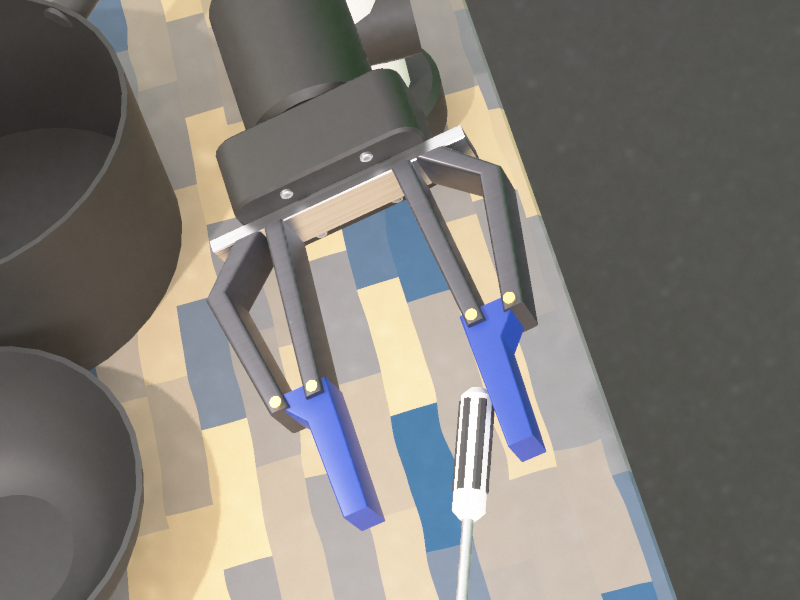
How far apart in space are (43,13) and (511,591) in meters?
0.411

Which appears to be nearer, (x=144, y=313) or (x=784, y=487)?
(x=144, y=313)

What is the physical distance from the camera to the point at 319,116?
0.658 meters

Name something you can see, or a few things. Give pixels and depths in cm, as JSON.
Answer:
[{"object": "screwdriver", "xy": [471, 472], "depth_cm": 60.7}]

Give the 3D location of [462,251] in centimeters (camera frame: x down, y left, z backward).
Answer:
(-2.7, -3.5, -94.7)

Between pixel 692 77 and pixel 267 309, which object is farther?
pixel 692 77

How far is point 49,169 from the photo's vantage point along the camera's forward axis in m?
1.028

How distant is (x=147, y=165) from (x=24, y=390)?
0.137 meters

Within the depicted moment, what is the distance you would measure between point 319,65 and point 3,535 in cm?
35.6

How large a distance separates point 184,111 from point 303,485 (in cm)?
27.6

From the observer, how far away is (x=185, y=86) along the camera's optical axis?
1052 mm

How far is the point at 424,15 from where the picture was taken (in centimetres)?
105.1

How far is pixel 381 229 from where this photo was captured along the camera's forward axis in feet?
3.166

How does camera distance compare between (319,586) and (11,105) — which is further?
(11,105)

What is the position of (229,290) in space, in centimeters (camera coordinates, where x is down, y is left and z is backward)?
(-0.4, 6.6, -66.1)

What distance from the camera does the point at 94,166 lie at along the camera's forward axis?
1.023 metres

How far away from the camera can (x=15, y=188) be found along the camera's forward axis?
1024 millimetres

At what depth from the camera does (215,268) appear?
97.0 centimetres
